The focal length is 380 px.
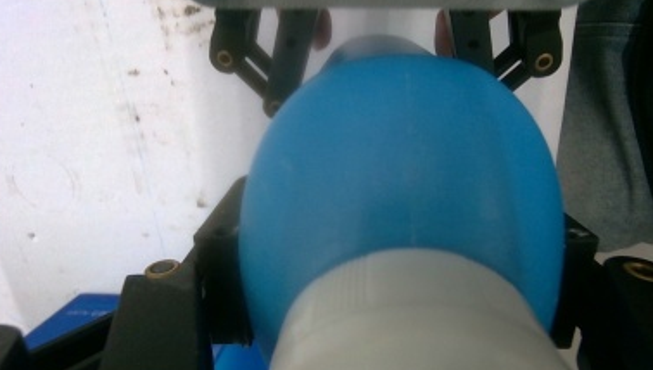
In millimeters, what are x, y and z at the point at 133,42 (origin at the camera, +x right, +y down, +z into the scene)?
(-129, -96, 255)

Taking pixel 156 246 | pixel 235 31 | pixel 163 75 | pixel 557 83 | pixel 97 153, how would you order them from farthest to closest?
pixel 156 246, pixel 97 153, pixel 163 75, pixel 557 83, pixel 235 31

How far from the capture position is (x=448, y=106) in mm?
70

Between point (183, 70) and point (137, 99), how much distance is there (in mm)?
42

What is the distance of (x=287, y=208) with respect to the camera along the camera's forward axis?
0.073 metres

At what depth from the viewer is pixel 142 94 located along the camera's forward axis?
0.874 ft

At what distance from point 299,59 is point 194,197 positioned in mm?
200

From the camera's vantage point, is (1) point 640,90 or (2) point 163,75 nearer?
(2) point 163,75

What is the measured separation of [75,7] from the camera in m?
0.252

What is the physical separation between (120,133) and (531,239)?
0.940 ft

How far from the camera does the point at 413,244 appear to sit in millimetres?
65

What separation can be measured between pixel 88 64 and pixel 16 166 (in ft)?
0.356

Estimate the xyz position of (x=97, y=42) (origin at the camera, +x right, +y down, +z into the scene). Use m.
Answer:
(-0.155, -0.096, 0.258)

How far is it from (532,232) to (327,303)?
0.137 feet

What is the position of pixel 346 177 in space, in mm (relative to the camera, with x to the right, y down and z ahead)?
(4, -1, 70)

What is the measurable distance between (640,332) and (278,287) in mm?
62

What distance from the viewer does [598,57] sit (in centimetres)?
31.1

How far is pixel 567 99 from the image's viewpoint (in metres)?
0.333

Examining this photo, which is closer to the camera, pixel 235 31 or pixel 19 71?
pixel 235 31

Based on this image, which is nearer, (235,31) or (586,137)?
(235,31)

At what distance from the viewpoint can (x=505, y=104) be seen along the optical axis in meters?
0.072

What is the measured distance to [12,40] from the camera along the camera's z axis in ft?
0.868

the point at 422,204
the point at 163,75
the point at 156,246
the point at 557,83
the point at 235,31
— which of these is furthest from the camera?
the point at 156,246
